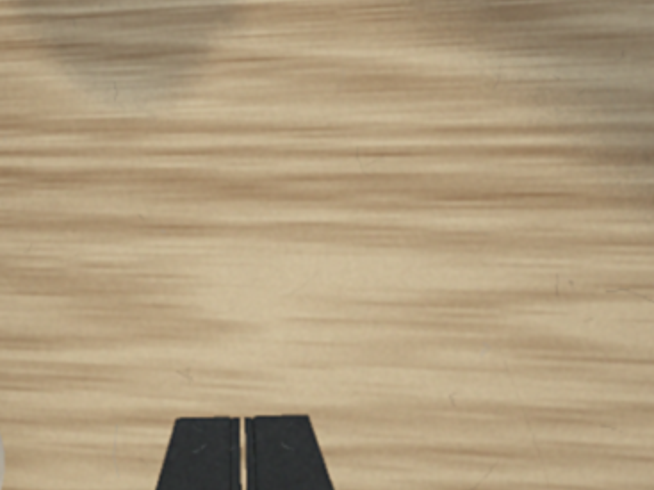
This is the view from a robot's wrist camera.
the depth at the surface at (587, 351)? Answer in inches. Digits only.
10.0
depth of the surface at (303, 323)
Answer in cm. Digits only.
25.9
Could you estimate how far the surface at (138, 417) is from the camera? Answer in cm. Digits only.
25.2
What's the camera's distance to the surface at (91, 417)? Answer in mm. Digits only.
252
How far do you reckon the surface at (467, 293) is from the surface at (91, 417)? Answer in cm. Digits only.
16.2
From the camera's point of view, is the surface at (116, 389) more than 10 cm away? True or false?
True.
